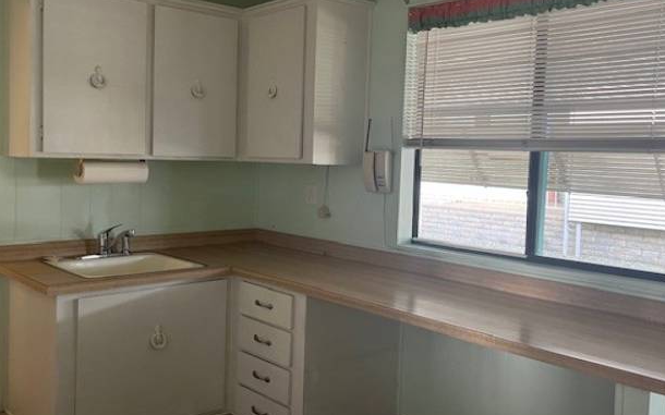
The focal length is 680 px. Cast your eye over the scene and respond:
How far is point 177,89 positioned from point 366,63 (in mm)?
950

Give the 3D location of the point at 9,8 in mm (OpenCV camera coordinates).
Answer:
(-1475, -911, 3110)

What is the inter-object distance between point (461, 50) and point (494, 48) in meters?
0.18

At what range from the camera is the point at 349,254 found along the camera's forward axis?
3474mm

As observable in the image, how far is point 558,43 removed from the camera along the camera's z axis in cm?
260

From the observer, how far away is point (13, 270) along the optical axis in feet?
9.98

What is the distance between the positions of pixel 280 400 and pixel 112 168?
1.34 metres

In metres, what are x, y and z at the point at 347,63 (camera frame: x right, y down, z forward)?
(0.07, -0.70, 3.27)

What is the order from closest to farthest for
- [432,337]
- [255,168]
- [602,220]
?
[602,220], [432,337], [255,168]

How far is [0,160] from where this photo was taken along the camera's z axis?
10.4ft

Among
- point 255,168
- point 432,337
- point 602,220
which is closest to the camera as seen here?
point 602,220

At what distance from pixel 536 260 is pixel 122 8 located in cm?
217

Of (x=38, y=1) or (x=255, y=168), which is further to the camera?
(x=255, y=168)

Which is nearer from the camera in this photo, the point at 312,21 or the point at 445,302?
the point at 445,302

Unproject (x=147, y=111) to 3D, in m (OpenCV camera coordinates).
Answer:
(-0.89, -0.46, 3.29)

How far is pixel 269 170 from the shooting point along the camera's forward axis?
13.2 ft

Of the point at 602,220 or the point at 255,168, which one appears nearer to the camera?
the point at 602,220

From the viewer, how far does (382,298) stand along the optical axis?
8.40ft

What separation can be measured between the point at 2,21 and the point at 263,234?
69.4 inches

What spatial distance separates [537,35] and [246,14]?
158cm

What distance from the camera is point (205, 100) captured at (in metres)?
3.49

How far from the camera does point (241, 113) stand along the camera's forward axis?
3623 millimetres

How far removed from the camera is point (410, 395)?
3.19 m
